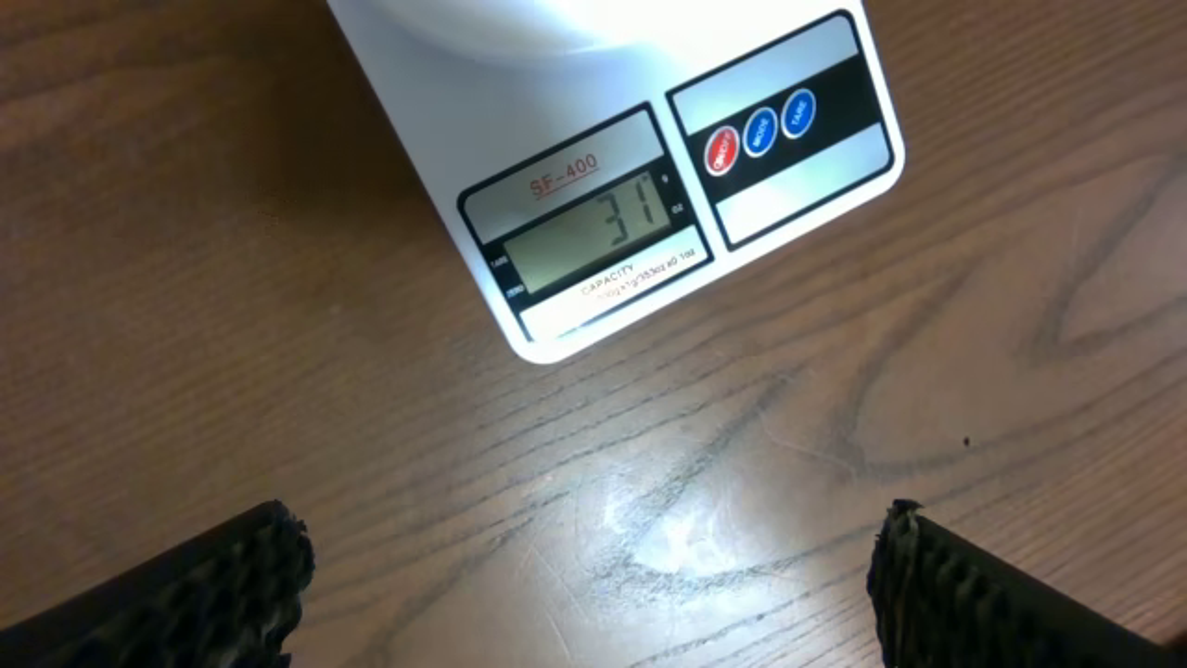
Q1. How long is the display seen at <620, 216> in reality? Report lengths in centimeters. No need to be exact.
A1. 5cm

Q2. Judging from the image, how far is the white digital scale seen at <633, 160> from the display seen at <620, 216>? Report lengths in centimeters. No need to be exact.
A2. 2cm

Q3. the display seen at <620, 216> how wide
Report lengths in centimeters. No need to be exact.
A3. 2cm

